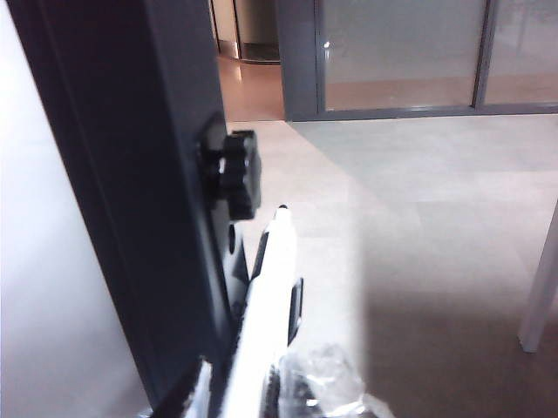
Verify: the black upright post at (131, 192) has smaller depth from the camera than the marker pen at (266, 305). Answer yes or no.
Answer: yes
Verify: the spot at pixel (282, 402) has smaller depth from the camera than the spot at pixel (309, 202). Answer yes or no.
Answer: yes
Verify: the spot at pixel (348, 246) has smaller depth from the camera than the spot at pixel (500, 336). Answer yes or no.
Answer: no
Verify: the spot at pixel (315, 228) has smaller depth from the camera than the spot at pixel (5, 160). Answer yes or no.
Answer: no
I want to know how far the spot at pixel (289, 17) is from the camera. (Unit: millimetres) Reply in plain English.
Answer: 2452 millimetres from the camera.
